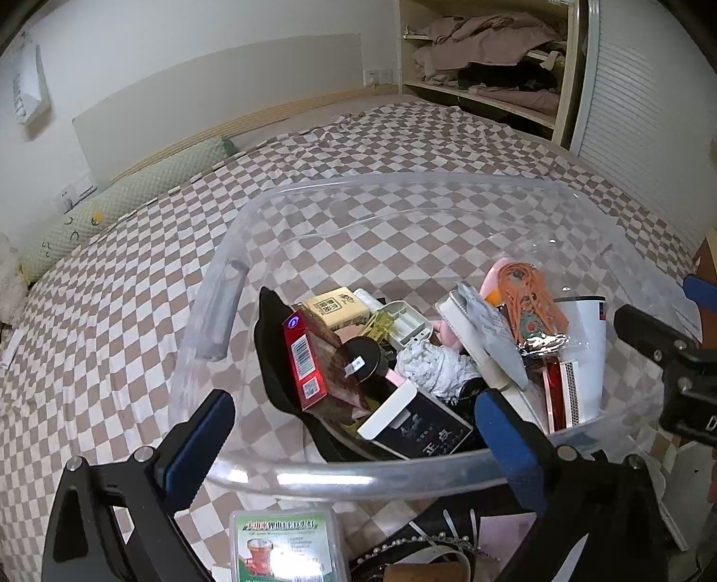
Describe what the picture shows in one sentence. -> A clear plastic bin full of assorted small household items sits on a checked bed, with black and blue gripper parts visible at the edges of the view.
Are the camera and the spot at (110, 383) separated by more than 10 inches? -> yes
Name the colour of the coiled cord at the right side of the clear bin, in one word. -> Orange
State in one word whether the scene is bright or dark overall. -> Bright
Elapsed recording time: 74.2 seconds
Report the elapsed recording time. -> The elapsed recording time is 74.2 seconds.
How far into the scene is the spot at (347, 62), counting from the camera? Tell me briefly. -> About 38.1 inches.
